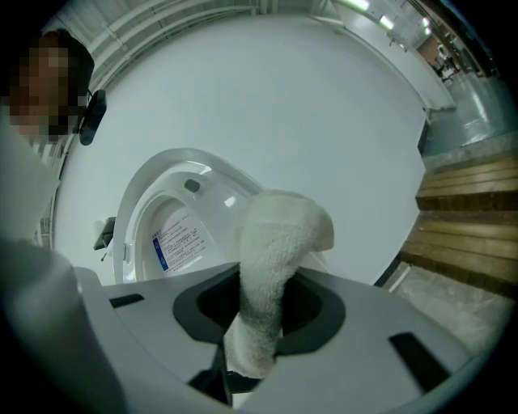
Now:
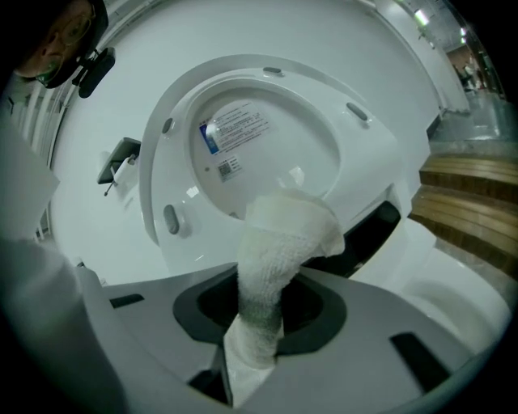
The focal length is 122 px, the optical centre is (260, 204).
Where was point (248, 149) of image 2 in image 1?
[190, 271]
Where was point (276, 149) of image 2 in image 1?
hidden
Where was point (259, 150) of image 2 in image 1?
hidden
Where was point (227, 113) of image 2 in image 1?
[171, 227]
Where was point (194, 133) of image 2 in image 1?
[150, 246]
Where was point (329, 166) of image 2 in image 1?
hidden
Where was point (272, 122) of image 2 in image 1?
[207, 241]
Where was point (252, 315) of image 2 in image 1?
on the gripper
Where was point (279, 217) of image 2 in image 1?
moved
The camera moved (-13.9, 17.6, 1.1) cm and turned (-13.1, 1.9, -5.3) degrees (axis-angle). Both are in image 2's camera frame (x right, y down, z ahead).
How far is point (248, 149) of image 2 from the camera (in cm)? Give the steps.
Same point in image 1: (190, 271)
Lens distortion: too large to triangulate
Depth by eye ≈ 22.2 cm
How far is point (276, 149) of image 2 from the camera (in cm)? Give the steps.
Same point in image 1: hidden, so can't triangulate
Depth by eye ≈ 21.9 cm
